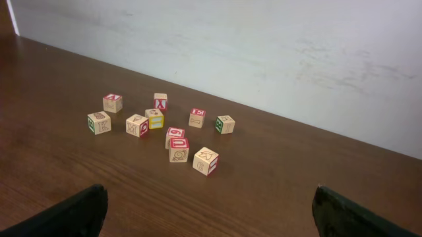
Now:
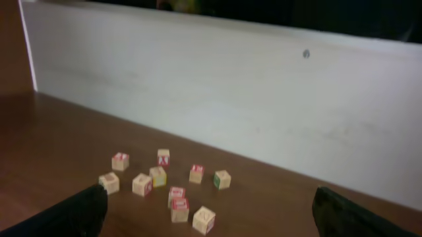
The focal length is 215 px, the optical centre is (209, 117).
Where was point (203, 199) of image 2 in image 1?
[204, 141]
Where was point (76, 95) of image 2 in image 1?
[62, 40]
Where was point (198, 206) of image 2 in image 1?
[199, 147]
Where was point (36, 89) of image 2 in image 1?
[18, 34]
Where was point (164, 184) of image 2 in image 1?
[161, 126]
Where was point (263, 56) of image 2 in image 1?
out of view
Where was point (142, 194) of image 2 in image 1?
[137, 134]
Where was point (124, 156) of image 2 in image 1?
[116, 97]
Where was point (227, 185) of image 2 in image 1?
[231, 130]
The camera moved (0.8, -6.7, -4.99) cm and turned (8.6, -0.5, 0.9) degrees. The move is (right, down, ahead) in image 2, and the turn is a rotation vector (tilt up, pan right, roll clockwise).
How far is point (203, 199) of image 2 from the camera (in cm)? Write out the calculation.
Match in image 1: (204, 141)
Lens distortion: small
With the camera's turn undone = (204, 141) rotated by (-8.6, 0.5, -0.9) degrees = (206, 175)
Disparity in y = 175 - 199 = -24 px
Pixels from centre = 175 - 117 = 58 px
Depth = (focal length · move down - pixels from centre · move ahead) / disparity = (215 · (-6.7) - 58 · (-4.99)) / (-24) = (-1440.5 - (-289.42)) / (-24) = -1151.08 / (-24) = 48.0 cm
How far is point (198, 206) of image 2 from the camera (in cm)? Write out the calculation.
Match in image 1: (199, 147)
Lens distortion: small
With the camera's turn undone = (199, 147) rotated by (-8.6, 0.5, -0.9) degrees = (201, 181)
Disparity in y = 181 - 206 = -25 px
Pixels from centre = 181 - 117 = 64 px
Depth = (focal length · move down - pixels from centre · move ahead) / disparity = (215 · (-6.7) - 64 · (-4.99)) / (-25) = (-1440.5 - (-319.36)) / (-25) = -1121.14 / (-25) = 44.8 cm
